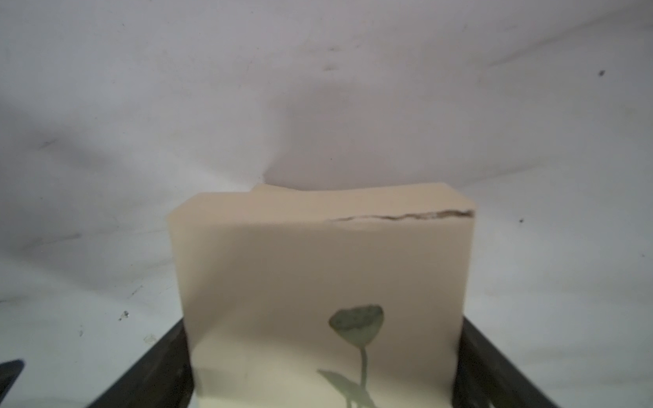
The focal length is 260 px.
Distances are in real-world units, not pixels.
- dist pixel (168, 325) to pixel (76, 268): 6.5 cm
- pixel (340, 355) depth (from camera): 8.3 cm
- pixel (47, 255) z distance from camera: 15.8 cm
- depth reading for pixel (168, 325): 16.8 cm
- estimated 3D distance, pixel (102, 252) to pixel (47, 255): 3.8 cm
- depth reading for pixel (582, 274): 14.6 cm
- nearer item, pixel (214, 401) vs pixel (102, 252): pixel (214, 401)
